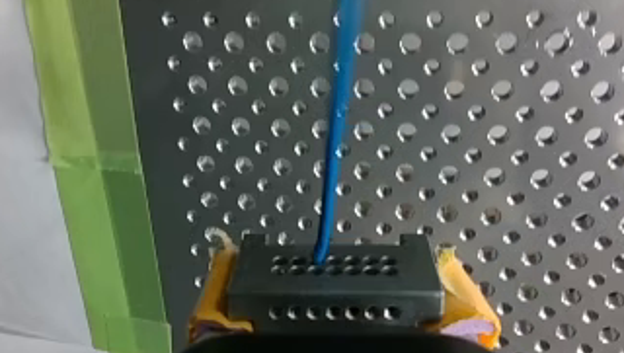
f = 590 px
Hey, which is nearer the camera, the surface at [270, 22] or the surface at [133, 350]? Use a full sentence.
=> Between the surface at [270, 22] and the surface at [133, 350], the one more in the foreground is the surface at [270, 22].
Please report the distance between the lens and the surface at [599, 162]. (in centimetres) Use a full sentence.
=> Measured from the camera, the surface at [599, 162] is 25.5 centimeters away.
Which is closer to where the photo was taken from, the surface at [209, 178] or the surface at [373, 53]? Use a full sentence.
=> Of the surface at [373, 53] and the surface at [209, 178], the one nearer the lens is the surface at [373, 53].
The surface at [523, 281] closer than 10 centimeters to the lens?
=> No
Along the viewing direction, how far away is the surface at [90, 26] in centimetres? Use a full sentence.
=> The distance between the lens and the surface at [90, 26] is 28.3 centimeters.
